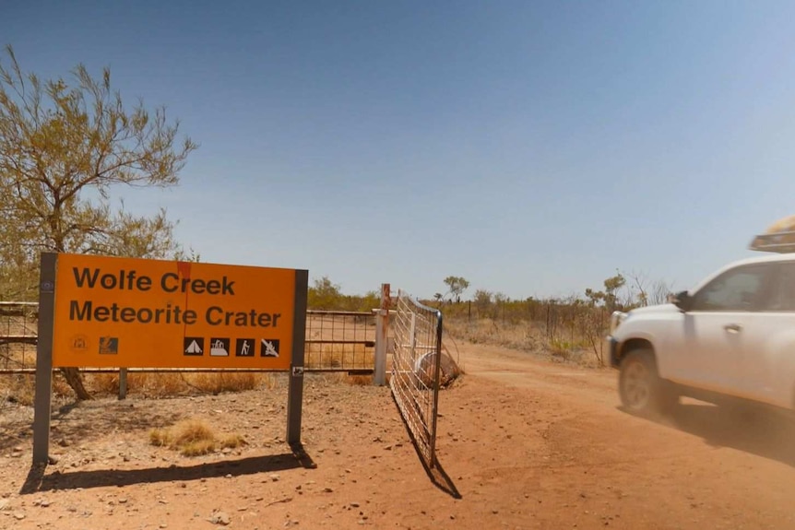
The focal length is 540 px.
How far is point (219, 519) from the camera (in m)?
4.359
